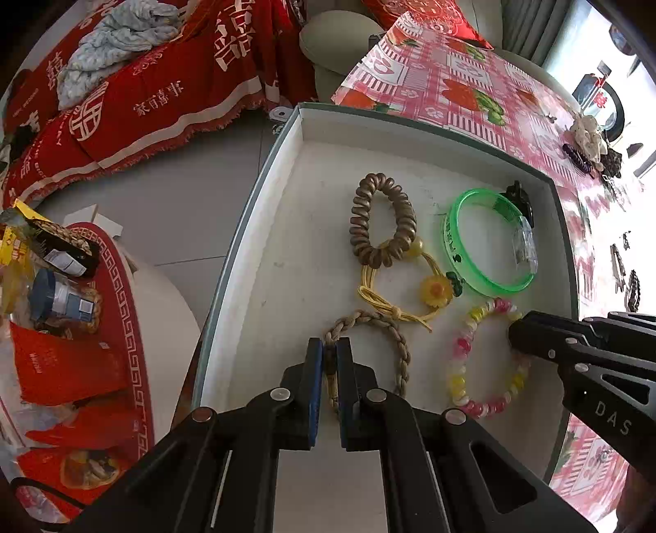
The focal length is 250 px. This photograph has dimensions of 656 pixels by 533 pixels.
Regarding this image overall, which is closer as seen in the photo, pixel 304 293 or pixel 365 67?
pixel 304 293

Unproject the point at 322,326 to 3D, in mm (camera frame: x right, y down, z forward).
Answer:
(-5, 25, 134)

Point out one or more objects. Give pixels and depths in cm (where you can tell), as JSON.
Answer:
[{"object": "tray", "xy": [254, 230], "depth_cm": 12.9}, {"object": "braided rope bracelet", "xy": [400, 349]}]

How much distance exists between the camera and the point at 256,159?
823 millimetres

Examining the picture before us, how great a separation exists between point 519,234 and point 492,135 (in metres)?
0.130

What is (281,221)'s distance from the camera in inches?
5.98

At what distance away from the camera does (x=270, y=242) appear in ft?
0.485

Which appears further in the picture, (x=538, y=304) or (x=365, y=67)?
(x=365, y=67)

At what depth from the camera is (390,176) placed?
6.34 inches

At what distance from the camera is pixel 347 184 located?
0.522ft

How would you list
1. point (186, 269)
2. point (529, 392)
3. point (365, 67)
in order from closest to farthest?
point (529, 392)
point (365, 67)
point (186, 269)

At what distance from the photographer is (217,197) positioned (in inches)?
30.81

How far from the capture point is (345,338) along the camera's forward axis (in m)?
0.119

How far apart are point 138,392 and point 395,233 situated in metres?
0.442

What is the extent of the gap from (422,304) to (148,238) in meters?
0.963

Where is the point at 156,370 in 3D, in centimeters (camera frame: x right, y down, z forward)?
(-29.8, 15.4, 33.8)

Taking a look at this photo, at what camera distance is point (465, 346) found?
0.124 metres

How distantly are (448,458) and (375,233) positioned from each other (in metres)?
0.122
